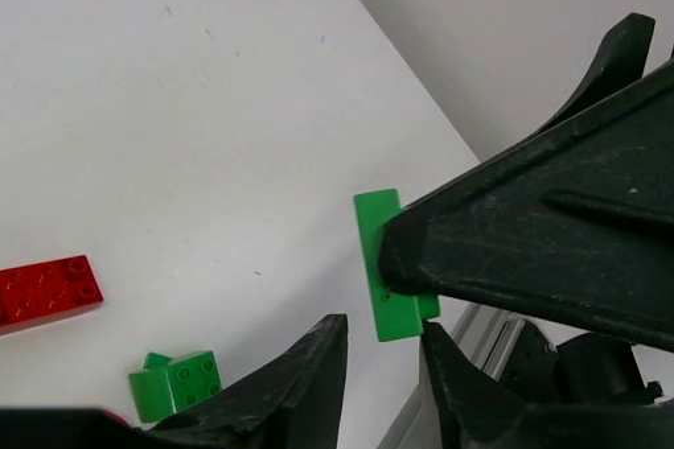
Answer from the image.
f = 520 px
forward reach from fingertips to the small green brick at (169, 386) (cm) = 6
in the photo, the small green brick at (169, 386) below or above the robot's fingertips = below
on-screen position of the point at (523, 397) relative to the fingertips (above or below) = below
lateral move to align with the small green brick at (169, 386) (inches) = left 5
